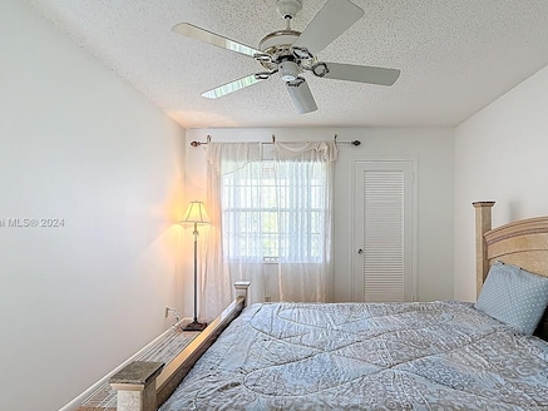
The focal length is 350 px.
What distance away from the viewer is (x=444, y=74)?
272 centimetres

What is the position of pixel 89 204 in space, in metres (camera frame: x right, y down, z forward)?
(-1.32, 0.00, 2.67)

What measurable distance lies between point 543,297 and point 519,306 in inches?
5.6

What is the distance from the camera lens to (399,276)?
4.15 metres

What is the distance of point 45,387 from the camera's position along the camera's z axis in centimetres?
218

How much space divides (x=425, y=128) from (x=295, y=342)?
3301mm

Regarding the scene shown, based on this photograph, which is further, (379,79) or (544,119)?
(544,119)

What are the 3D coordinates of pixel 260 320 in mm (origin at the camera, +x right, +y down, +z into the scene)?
(-86, 803, 2407)

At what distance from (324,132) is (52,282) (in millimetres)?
3173

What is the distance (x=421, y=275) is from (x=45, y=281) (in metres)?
3.73

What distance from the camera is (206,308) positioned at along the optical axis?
4337 millimetres

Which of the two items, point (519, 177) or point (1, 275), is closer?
point (1, 275)

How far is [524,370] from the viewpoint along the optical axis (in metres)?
1.49

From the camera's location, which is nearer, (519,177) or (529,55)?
(529,55)

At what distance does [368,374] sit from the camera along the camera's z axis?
154cm

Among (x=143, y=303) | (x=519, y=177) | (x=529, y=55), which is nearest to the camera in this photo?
(x=529, y=55)

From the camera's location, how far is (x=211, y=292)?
4.34 metres

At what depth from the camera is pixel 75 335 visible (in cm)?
246

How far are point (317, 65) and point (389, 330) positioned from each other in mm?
1639

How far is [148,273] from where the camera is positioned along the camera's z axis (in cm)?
354

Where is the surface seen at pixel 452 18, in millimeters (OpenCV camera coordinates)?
(1029, -1072, 1974)

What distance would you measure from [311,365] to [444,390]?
61cm

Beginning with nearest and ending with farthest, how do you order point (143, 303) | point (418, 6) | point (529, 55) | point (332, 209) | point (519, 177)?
point (418, 6) < point (529, 55) < point (519, 177) < point (143, 303) < point (332, 209)
